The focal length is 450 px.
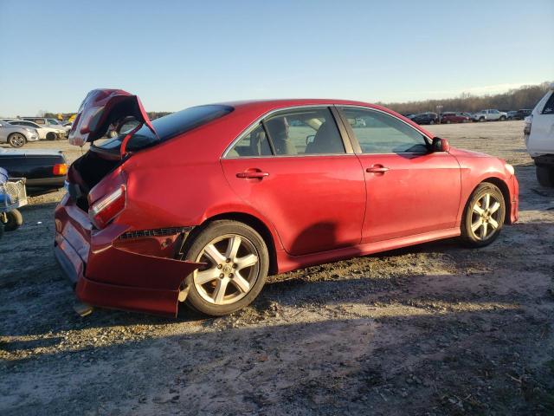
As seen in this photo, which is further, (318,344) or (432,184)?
(432,184)

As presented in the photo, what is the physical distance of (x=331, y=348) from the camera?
2.92 metres

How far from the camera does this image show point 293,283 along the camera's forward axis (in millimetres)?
4062

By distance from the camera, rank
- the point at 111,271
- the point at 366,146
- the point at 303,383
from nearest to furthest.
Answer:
the point at 303,383, the point at 111,271, the point at 366,146

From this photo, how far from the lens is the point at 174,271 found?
121 inches

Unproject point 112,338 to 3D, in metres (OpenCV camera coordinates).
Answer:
(-1.14, 0.90, 3.13)

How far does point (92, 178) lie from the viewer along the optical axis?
12.0 ft

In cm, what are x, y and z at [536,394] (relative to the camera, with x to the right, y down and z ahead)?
(137, 99, 239)

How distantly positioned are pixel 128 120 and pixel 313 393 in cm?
243

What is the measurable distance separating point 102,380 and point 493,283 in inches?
126

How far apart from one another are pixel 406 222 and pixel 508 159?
35.2 feet

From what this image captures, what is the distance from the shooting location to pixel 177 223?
3.12 metres

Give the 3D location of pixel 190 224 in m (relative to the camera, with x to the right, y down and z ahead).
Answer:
(-0.61, 0.11, 3.15)

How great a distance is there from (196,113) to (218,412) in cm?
249

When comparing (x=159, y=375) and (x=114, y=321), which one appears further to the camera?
(x=114, y=321)

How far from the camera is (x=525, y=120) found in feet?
26.5

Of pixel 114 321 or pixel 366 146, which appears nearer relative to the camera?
pixel 114 321

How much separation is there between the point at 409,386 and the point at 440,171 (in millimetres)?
2519

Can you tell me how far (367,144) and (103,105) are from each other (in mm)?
2256

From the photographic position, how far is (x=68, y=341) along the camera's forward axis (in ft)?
10.1

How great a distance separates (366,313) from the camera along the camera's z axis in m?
3.42

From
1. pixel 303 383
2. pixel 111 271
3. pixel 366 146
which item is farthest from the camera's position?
pixel 366 146

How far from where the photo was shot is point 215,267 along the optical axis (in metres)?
3.33
